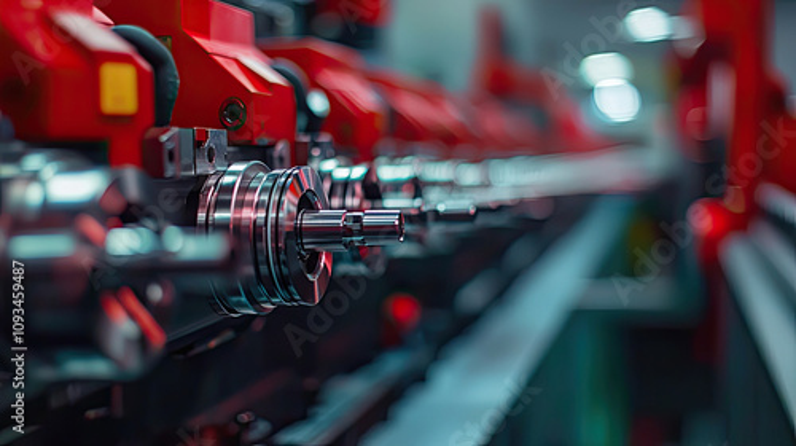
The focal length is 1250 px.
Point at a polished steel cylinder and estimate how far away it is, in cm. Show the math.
Position in the image: (349, 230)
Endpoints: (300, 231), (403, 226)
Apparent span = √((403 − 300)² + (231 − 226)²) = 103 px
Actual span ≈ 10.0 cm
Depth = focal length × actual span ÷ apparent span = 1250 × 10.0 ÷ 103 = 121.4 cm
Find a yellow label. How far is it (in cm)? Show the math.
Position in the image: (118, 88)
Endpoints: (115, 62), (121, 113)
Apparent span = √((121 − 115)² + (113 − 62)²) = 51 px
Actual span ≈ 4.7 cm
Depth = focal length × actual span ÷ apparent span = 1250 × 4.7 ÷ 51 = 115.2 cm
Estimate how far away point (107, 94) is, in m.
1.137
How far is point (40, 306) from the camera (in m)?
0.970
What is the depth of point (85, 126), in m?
1.125
